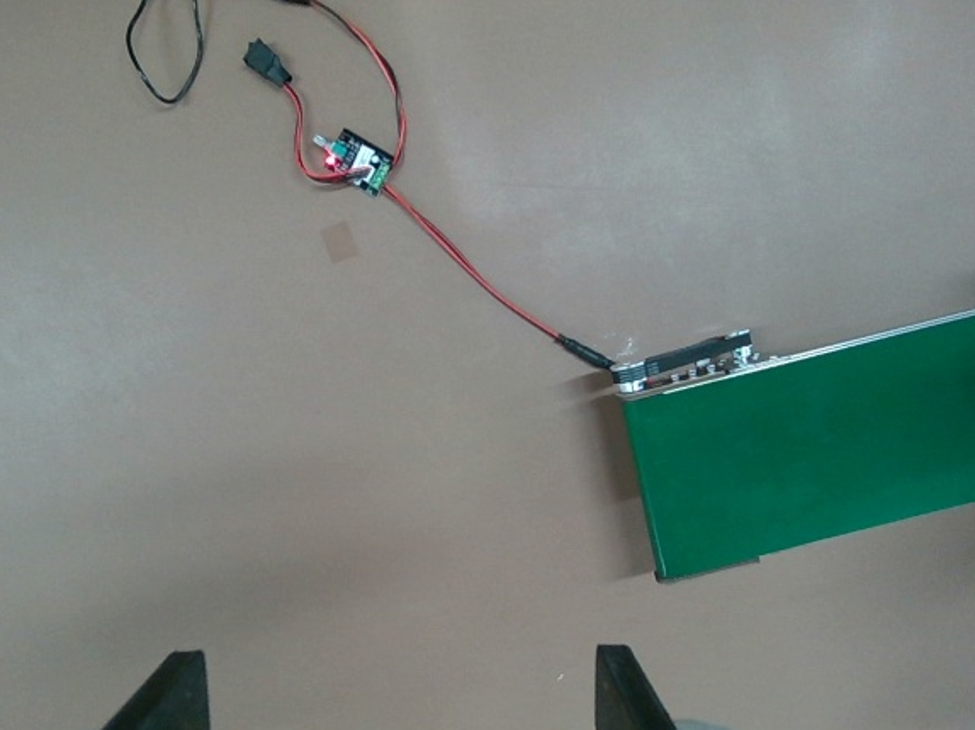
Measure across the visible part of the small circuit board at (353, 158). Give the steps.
Physical span ~ 6.2 cm
Edge pixels: (319, 138), (384, 177)
Apparent span = sqrt((384 - 319)**2 + (177 - 138)**2) = 76 px
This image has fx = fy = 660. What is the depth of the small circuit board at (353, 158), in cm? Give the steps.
Depth = focal length * physical span / apparent span = 660 * 6.2 / 76 = 53.8 cm
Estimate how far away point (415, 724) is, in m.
0.613
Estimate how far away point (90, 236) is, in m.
0.542
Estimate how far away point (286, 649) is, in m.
0.599
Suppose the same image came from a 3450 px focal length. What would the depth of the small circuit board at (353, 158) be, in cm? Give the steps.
Depth = focal length * physical span / apparent span = 3450 * 6.2 / 76 = 281.4 cm
